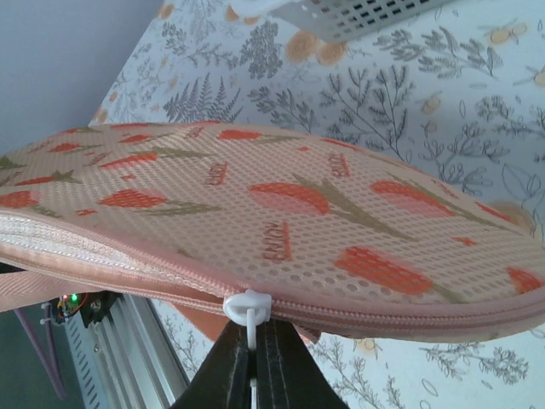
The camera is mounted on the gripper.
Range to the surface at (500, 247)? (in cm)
Estimated at 14.0 cm.
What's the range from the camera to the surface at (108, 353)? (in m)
Around 0.411 m.
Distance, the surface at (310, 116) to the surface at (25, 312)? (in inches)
Approximately 21.2 in.
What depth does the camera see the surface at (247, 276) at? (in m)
I'd say 0.098 m.
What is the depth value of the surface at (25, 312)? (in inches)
Depth: 21.8 in.
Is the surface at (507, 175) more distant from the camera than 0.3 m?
nope
